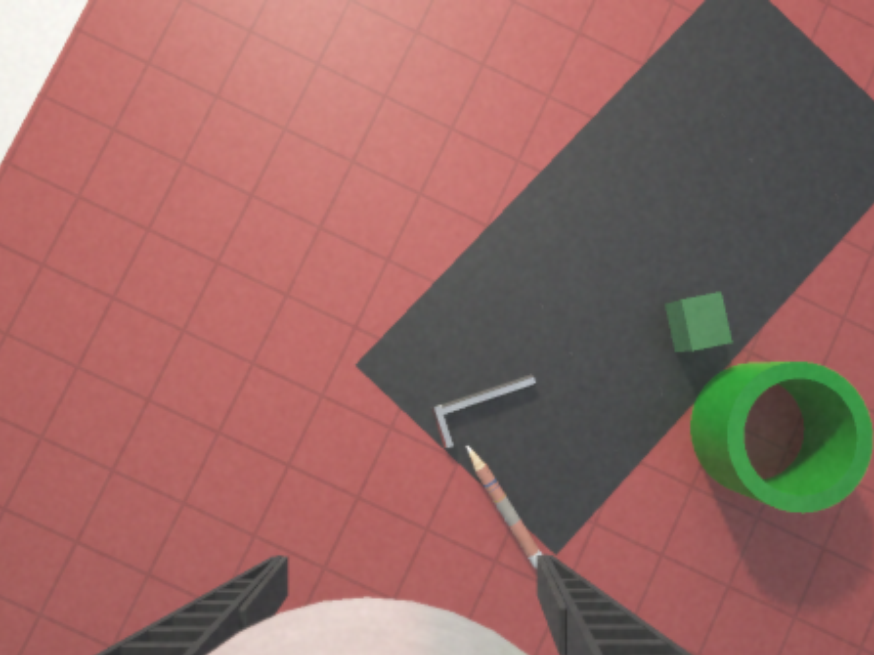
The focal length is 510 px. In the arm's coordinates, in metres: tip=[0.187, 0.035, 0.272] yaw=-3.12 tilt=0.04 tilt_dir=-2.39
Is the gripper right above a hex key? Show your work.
Hex key: at (474, 401)
Going straight down, the gripper lands at: (426, 449)
Gap right in the picture ≈ 0.035 m
Gap up in the picture ≈ 0.035 m
Picture right, in the arm's axes = (cos(yaw), sin(yaw)) = (cos(-3.12), sin(-3.12)) = (-1.000, -0.022)
Picture up, in the arm's axes = (-sin(yaw), cos(yaw)) = (0.022, -1.000)
Move = gap right · picture right + gap up · picture up = 0.035 · (-1.000, -0.022) + 0.035 · (0.022, -1.000) = (-0.034, -0.036) m
Target = tip + move = (0.187, 0.035) + (-0.034, -0.036) = (0.153, -0.001) m
Length of the move = √((-0.034)² + (-0.036)²) = 0.050 m
Lined up (within 0.02 m)? 0.050 ≥ 0.02, so no
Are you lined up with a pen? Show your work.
Pen: at (505, 507)
Going straight down, the gripper lands at: (426, 449)
Gap right in the picture ≈ 0.056 m
Gap up in the picture ≈ -0.039 m
Picture right, in the arm's axes = (cos(yaw), sin(yaw)) = (cos(-3.12), sin(-3.12)) = (-1.000, -0.022)
Picture up, in the arm's axes = (-sin(yaw), cos(yaw)) = (0.022, -1.000)
Move = gap right · picture right + gap up · picture up = 0.056 · (-1.000, -0.022) + (-0.039) · (0.022, -1.000) = (-0.057, 0.038) m
Target = tip + move = (0.187, 0.035) + (-0.057, 0.038) = (0.130, 0.073) m
Length of the move = √((-0.057)² + 0.038²) = 0.069 m
Lined up (within 0.02 m)? 0.069 ≥ 0.02, so no
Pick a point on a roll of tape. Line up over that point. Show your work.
Roll of tape: at (824, 435)
Going straight down, the gripper lands at: (426, 449)
Gap right in the picture ≈ 0.282 m
Gap up in the picture ≈ 0.012 m
Picture right, in the arm's axes = (cos(yaw), sin(yaw)) = (cos(-3.12), sin(-3.12)) = (-1.000, -0.022)
Picture up, in the arm's axes = (-sin(yaw), cos(yaw)) = (0.022, -1.000)
Move = gap right · picture right + gap up · picture up = 0.282 · (-1.000, -0.022) + 0.012 · (0.022, -1.000) = (-0.282, -0.018) m
Target = tip + move = (0.187, 0.035) + (-0.282, -0.018) = (-0.095, 0.017) m
Length of the move = √((-0.282)² + (-0.018)²) = 0.283 m
Lined up to begin with (within 0.02 m)? 0.283 ≥ 0.02, so no
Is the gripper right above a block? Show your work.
Block: at (699, 323)
Going straight down, the gripper lands at: (426, 449)
Gap right in the picture ≈ 0.190 m
Gap up in the picture ≈ 0.090 m
Picture right, in the arm's axes = (cos(yaw), sin(yaw)) = (cos(-3.12), sin(-3.12)) = (-1.000, -0.022)
Picture up, in the arm's axes = (-sin(yaw), cos(yaw)) = (0.022, -1.000)
Move = gap right · picture right + gap up · picture up = 0.190 · (-1.000, -0.022) + 0.090 · (0.022, -1.000) = (-0.188, -0.094) m
Target = tip + move = (0.187, 0.035) + (-0.188, -0.094) = (-0.001, -0.059) m
Length of the move = √((-0.188)² + (-0.094)²) = 0.210 m
Lined up (within 0.02 m)? 0.210 ≥ 0.02, so no
